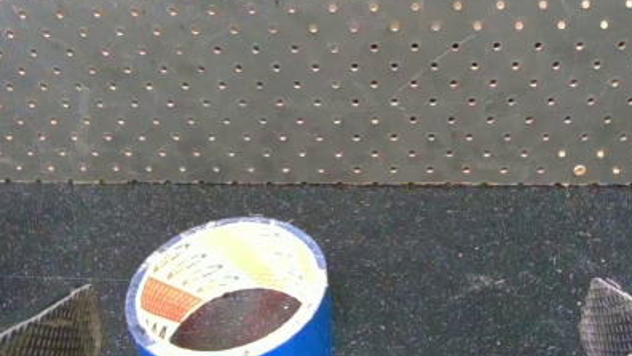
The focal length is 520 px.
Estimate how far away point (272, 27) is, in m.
0.333
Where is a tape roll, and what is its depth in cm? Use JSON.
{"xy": [229, 292], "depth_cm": 29.8}
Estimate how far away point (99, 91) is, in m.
0.364
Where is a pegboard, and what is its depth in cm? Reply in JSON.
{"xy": [495, 10], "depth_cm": 31.5}
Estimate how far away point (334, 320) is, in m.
0.277
